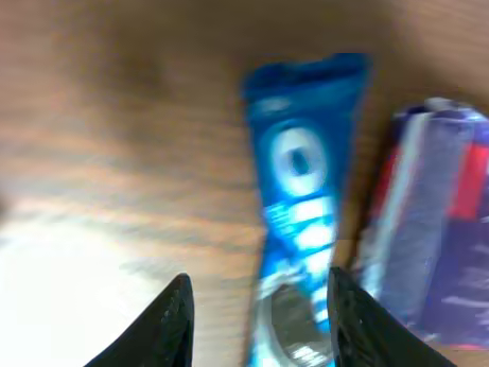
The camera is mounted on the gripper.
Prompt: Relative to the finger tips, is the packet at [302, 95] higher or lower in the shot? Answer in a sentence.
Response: The packet at [302, 95] is higher in the shot.

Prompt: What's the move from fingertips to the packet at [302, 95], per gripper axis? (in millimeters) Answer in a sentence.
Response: It's 24 mm to the right, 36 mm up and 96 mm forward.

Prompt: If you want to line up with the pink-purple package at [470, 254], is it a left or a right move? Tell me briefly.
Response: Confirmed: right.

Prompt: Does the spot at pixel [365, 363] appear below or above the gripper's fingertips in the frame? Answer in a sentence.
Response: In the frame, the spot at pixel [365, 363] is below the gripper's fingertips.

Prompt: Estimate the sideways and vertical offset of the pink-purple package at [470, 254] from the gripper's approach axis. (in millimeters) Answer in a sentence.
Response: Move the gripper 111 mm to the right and 38 mm down.

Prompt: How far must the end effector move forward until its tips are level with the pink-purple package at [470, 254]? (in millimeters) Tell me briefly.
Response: It's 70 mm.

